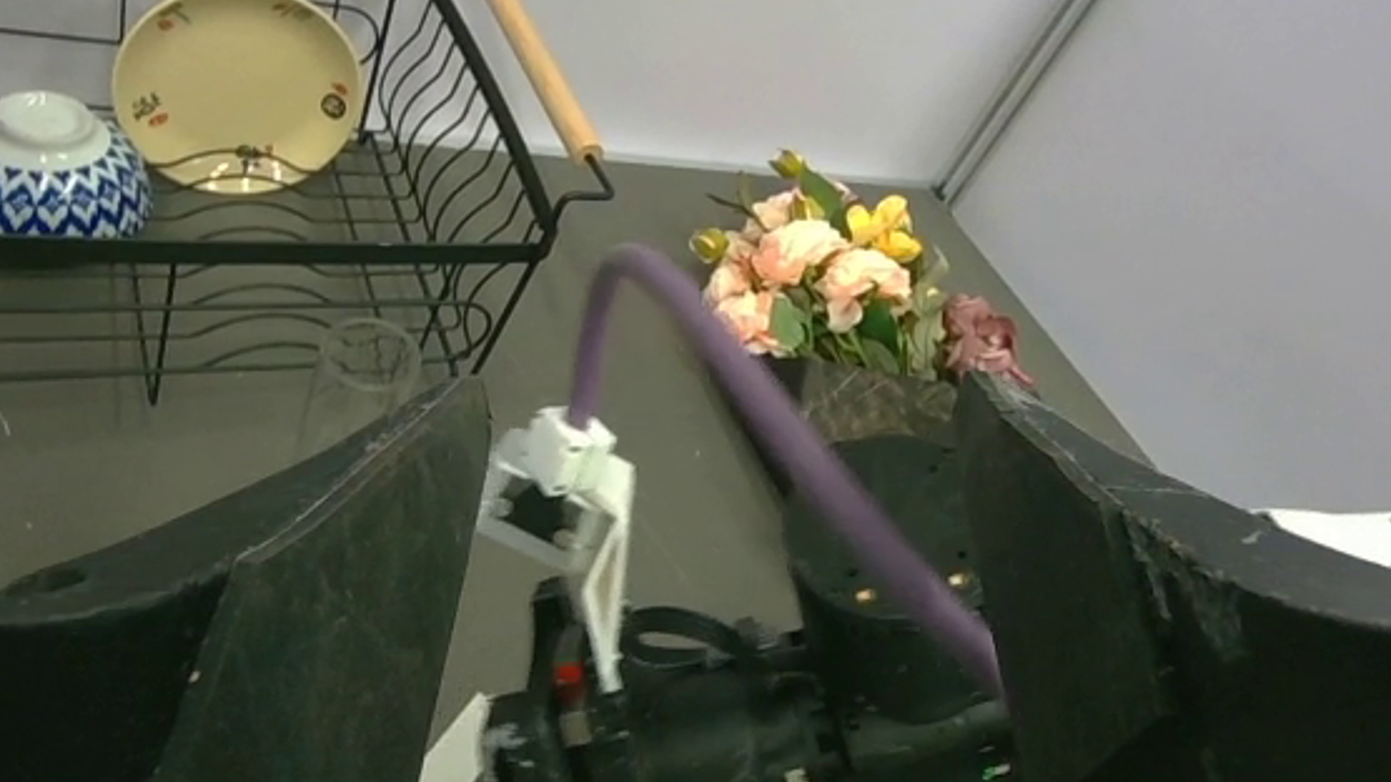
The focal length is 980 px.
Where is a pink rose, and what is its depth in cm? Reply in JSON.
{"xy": [795, 246], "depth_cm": 74.8}
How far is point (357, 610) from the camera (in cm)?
9.8
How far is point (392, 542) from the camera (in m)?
0.107
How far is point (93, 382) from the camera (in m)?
0.529
